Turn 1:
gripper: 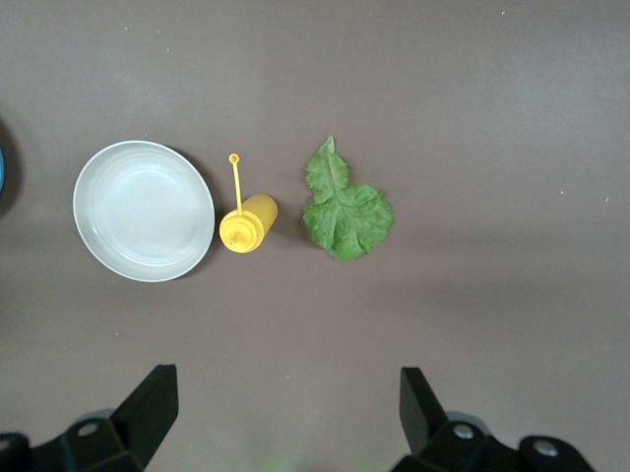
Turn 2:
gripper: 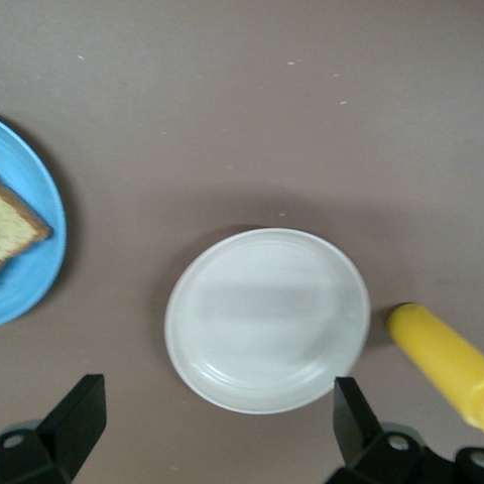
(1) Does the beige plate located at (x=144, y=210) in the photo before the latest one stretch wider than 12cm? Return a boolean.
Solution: True
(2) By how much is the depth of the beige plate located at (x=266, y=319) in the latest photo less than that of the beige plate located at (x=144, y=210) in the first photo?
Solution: 14.6cm.
